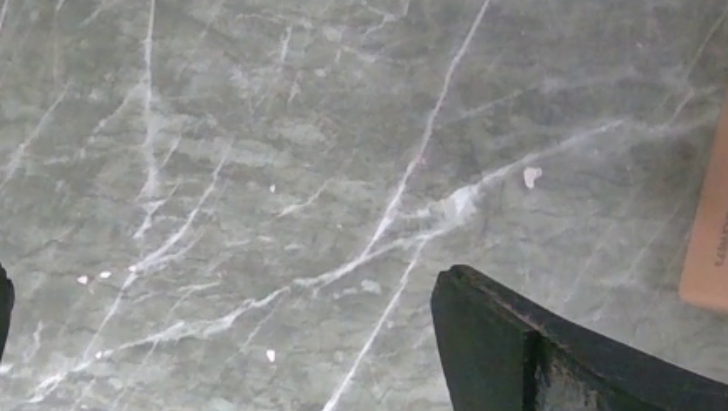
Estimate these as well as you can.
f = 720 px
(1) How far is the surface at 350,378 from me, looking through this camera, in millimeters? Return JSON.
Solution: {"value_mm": 327}
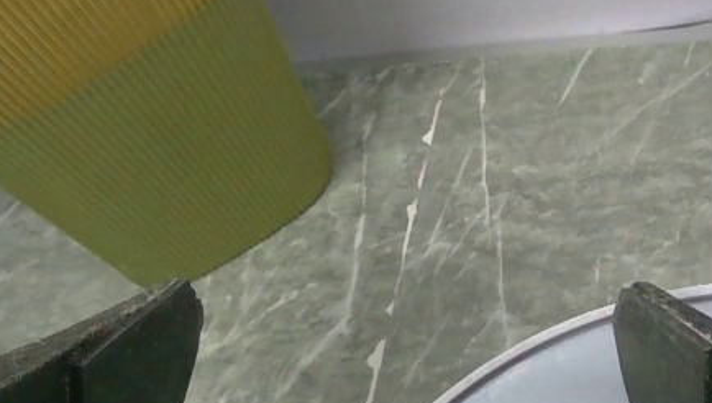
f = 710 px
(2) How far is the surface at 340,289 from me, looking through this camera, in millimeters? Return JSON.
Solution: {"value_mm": 519}
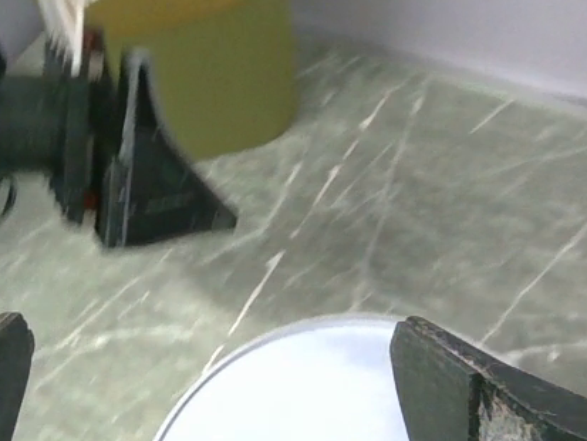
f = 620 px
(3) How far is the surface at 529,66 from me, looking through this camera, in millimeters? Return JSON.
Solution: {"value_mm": 683}
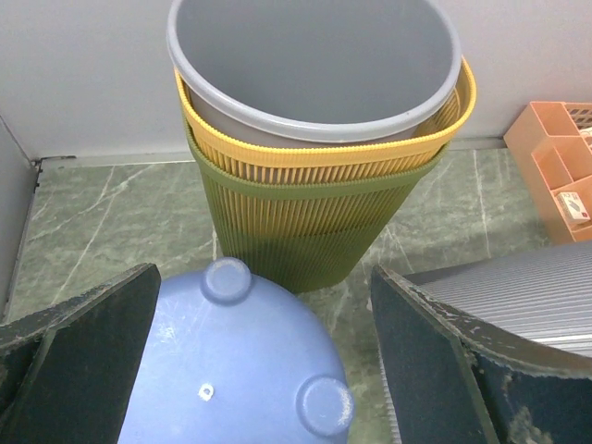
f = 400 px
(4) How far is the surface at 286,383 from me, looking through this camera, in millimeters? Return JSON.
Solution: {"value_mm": 263}
